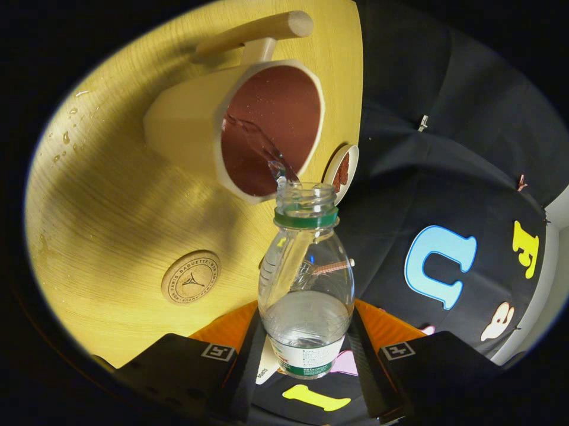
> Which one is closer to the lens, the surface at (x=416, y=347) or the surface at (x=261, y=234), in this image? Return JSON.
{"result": "surface at (x=416, y=347)"}
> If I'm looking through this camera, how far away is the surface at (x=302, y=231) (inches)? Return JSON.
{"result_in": 3.8}
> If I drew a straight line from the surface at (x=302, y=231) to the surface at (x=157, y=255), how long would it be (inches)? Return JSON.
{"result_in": 7.2}
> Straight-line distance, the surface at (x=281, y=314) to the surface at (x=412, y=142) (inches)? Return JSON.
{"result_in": 39.3}
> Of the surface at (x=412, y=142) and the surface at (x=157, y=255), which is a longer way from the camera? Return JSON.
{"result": "surface at (x=412, y=142)"}
